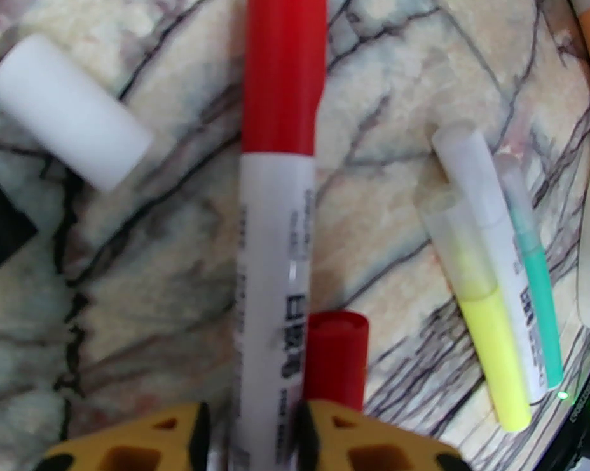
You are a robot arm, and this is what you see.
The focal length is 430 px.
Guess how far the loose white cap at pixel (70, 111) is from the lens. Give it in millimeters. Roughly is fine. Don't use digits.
Sixty-two millimetres
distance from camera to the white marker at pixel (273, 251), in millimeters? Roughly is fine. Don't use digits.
Eighty-two millimetres
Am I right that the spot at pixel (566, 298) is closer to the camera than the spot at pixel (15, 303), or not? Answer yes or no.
No
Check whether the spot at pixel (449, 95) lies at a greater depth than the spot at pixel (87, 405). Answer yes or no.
Yes
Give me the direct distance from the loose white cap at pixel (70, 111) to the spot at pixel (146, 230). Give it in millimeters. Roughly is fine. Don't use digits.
Thirty millimetres
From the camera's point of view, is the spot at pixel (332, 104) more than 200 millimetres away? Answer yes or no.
No
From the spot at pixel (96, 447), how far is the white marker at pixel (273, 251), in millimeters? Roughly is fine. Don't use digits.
Fifty-two millimetres
